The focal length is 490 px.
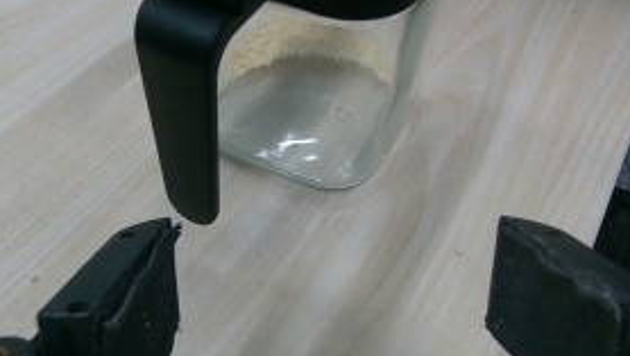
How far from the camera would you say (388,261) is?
0.149 metres

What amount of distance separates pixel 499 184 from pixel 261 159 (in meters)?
0.082

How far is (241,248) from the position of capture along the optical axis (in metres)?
0.150

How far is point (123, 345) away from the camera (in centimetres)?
6.8

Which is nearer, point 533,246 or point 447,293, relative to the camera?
point 533,246

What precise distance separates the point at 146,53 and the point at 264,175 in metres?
0.074

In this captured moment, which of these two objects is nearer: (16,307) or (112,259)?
(112,259)

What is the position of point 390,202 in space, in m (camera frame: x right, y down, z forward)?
(0.025, 0.008, 0.163)

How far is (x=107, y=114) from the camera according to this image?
0.596 ft

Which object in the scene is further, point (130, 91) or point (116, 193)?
point (130, 91)

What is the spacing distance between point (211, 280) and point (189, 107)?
5.9cm

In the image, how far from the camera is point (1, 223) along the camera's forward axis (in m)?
0.151

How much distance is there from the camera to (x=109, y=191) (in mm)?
160

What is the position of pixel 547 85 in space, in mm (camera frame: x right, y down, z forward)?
(93, -37, 203)

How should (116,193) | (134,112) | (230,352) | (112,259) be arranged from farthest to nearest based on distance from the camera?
(134,112) → (116,193) → (230,352) → (112,259)

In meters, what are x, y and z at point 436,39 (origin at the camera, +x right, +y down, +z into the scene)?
(0.052, -0.059, 0.218)

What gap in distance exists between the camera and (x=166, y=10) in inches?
3.81

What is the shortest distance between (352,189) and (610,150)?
9.7 centimetres

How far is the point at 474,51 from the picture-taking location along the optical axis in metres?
0.214

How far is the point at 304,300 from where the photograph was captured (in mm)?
140

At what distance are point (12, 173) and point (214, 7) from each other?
111 millimetres

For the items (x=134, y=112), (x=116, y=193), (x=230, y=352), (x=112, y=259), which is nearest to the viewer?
(x=112, y=259)
